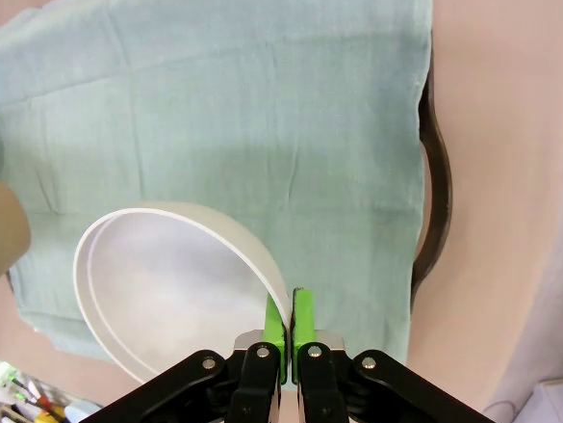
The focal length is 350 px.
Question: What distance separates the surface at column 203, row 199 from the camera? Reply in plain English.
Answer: The surface at column 203, row 199 appears at a camera distance of 23.9 cm.

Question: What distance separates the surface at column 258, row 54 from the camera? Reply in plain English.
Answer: The surface at column 258, row 54 appears at a camera distance of 20.0 cm.

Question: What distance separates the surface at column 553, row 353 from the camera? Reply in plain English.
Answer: The surface at column 553, row 353 appears at a camera distance of 127.9 cm.

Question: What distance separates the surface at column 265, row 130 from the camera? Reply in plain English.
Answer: The surface at column 265, row 130 appears at a camera distance of 21.9 cm.

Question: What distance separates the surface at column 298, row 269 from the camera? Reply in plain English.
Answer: The surface at column 298, row 269 appears at a camera distance of 24.8 cm.

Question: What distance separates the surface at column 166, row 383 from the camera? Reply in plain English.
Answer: The surface at column 166, row 383 appears at a camera distance of 9.1 cm.

